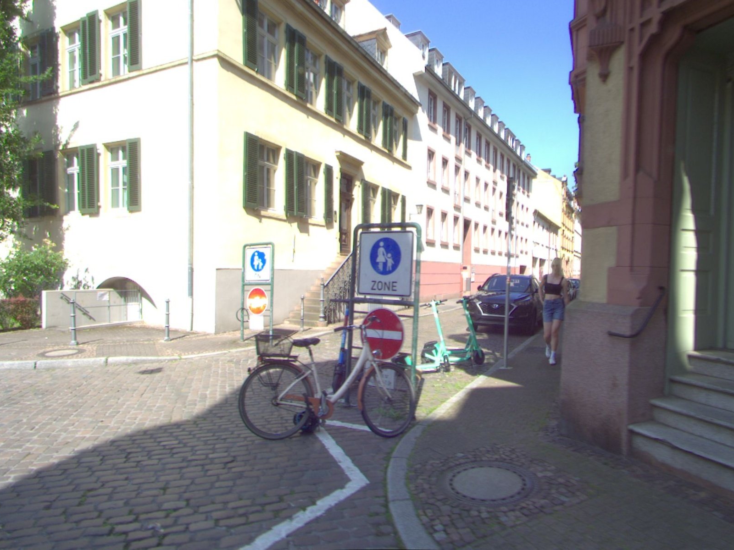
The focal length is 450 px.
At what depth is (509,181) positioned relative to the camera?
7.38 m

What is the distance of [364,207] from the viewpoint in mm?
17389

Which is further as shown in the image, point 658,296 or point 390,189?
point 390,189

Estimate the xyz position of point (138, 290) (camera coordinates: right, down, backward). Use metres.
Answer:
(-6.55, 0.44, -13.21)

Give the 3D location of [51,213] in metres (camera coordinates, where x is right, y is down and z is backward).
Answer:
(-9.42, -1.76, -13.89)

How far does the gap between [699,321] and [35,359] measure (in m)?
9.65

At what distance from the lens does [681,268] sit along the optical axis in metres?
3.55

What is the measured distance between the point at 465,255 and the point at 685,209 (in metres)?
26.3

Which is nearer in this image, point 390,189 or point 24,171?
point 24,171

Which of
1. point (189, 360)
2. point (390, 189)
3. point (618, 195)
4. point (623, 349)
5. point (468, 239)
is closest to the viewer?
point (623, 349)

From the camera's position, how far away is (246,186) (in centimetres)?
1170

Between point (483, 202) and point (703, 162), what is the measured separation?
1121 inches

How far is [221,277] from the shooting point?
11.1m

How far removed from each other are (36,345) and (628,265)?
1042 centimetres

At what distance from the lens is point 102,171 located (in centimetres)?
1294

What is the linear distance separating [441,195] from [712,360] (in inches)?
870

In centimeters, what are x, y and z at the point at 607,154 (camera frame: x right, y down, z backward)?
(203, -98, -374)

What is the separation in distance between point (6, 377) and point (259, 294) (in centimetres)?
451

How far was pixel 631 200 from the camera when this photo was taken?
3.50 m

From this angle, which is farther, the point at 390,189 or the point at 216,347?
the point at 390,189

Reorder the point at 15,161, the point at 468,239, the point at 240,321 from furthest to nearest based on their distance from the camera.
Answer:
the point at 468,239
the point at 15,161
the point at 240,321

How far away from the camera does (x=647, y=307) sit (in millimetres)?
3403

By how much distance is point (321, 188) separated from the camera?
1497 centimetres
